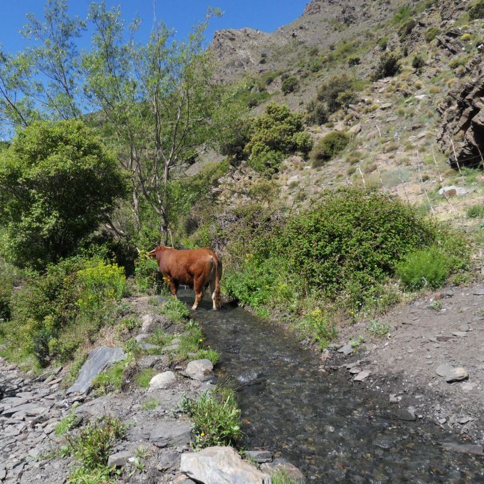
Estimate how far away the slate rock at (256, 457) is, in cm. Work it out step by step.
Edge pixels: (244, 456), (273, 456)
Physical span: about 34.3 cm
Span in pixels = 273 - 244 = 29 px
Focal length: about 360 px
Depth = focal length * physical span / span in pixels = 360 * 34.3 / 29 = 425.8 cm
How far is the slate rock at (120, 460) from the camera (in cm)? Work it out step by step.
Edge pixels: (107, 462), (134, 455)
Physical span: about 32.5 cm
Span in pixels = sqrt((134 - 107)^2 + (462 - 455)^2) = 28 px
Depth = focal length * physical span / span in pixels = 360 * 32.5 / 28 = 417.9 cm
